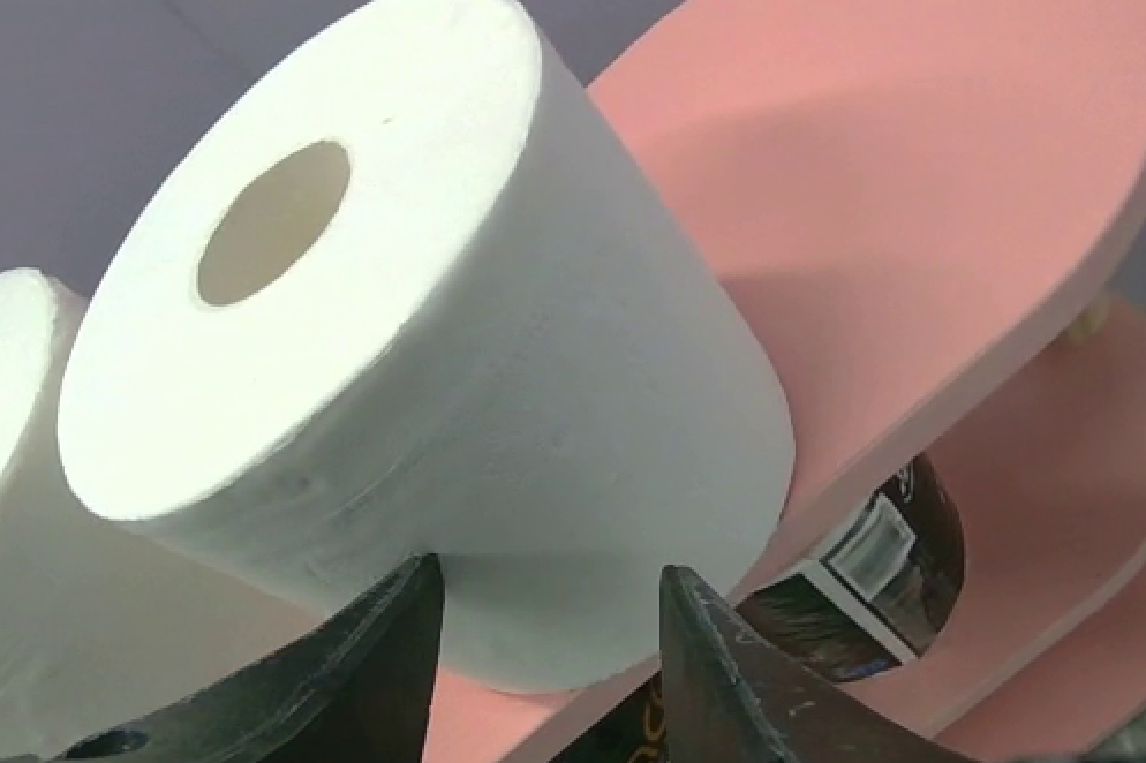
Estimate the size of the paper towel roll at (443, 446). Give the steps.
Physical size ≈ 13.7 cm
Edge pixels: (212, 132), (611, 674)
Size in pixels = sqrt((611 - 212)^2 + (674 - 132)^2) = 673 px
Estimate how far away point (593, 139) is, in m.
0.14
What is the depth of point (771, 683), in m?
0.09
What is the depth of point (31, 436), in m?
0.17
